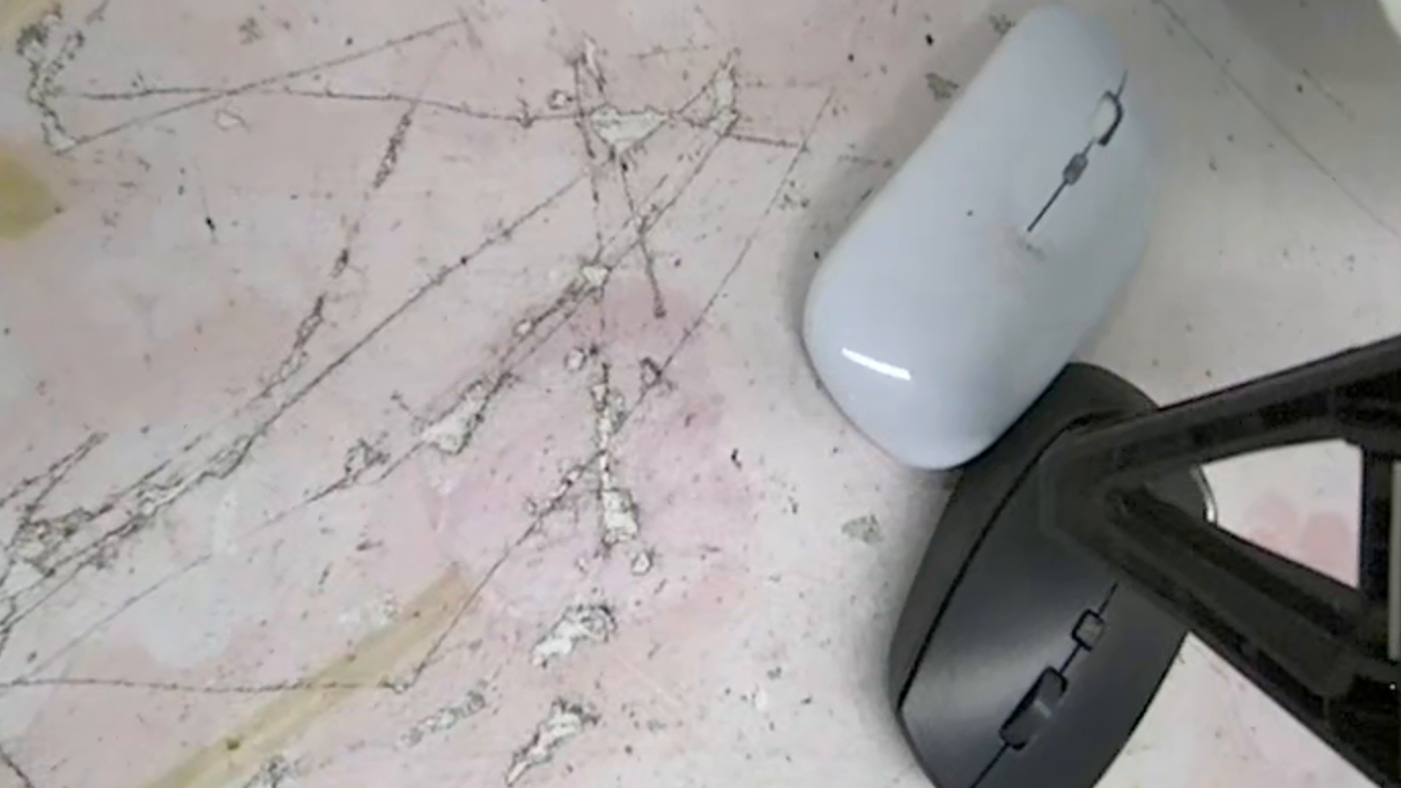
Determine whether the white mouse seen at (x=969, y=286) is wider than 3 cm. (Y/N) Y
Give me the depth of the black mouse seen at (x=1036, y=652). approx. 28.6 cm
